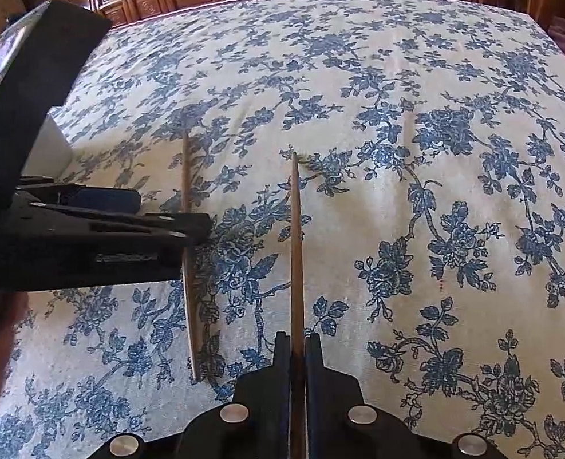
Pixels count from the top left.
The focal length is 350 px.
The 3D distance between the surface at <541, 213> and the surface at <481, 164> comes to five centimetres.
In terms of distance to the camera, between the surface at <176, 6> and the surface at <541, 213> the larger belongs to the surface at <176, 6>.
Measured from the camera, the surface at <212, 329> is seventeen centimetres away.
